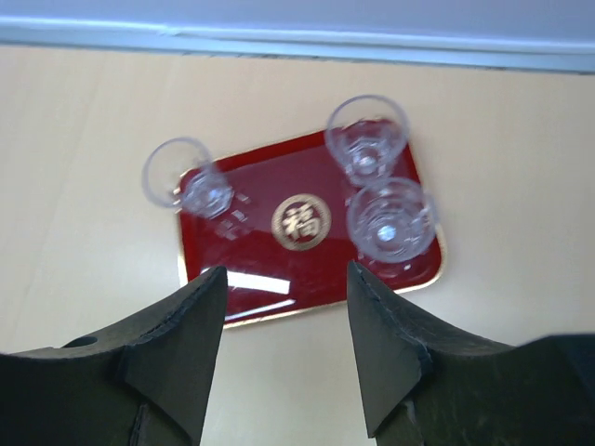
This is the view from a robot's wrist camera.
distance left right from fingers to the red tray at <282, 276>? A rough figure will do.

Around 10mm left.

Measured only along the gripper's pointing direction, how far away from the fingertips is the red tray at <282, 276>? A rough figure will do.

103mm from the fingertips.

